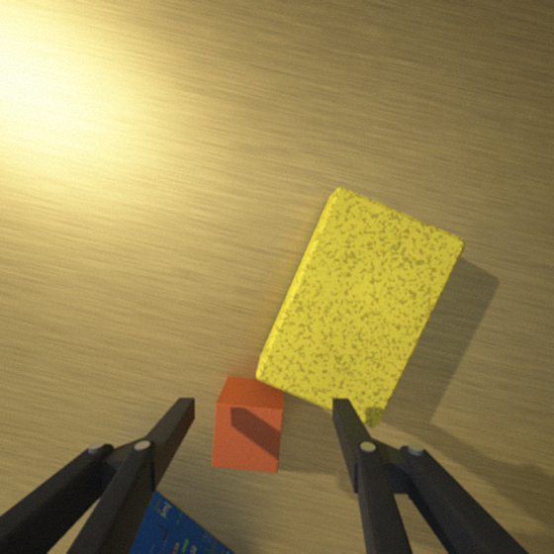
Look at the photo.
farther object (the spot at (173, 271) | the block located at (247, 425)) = spot at (173, 271)
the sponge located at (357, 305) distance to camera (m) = 0.16
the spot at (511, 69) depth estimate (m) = 0.18
